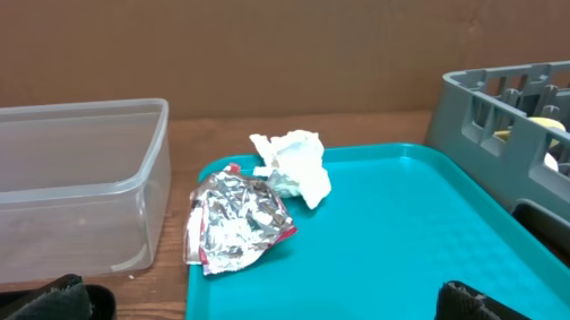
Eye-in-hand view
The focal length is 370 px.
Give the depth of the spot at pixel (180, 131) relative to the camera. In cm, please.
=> 56.8
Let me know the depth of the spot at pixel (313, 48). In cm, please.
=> 57.5
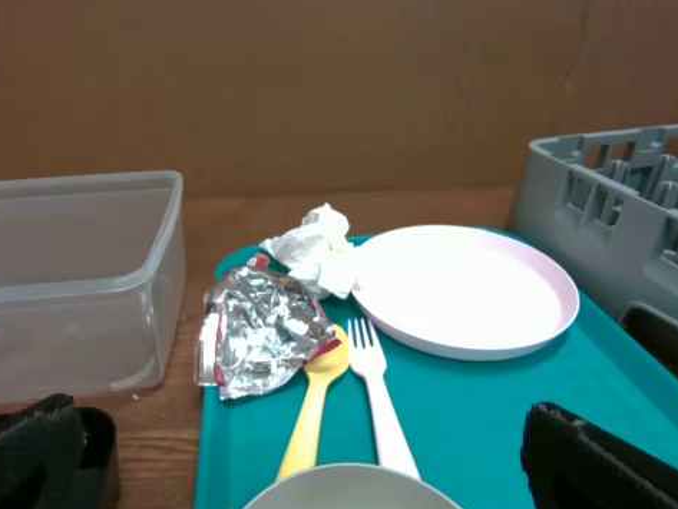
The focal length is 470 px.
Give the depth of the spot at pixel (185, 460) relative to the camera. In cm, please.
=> 26.9
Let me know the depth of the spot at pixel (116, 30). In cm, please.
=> 50.4
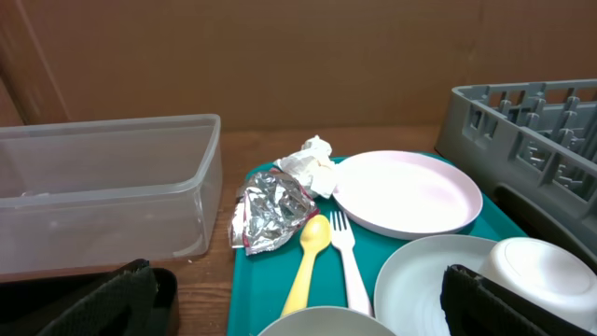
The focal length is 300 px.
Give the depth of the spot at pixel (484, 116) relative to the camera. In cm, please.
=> 38.1
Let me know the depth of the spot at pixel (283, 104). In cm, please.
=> 59.8
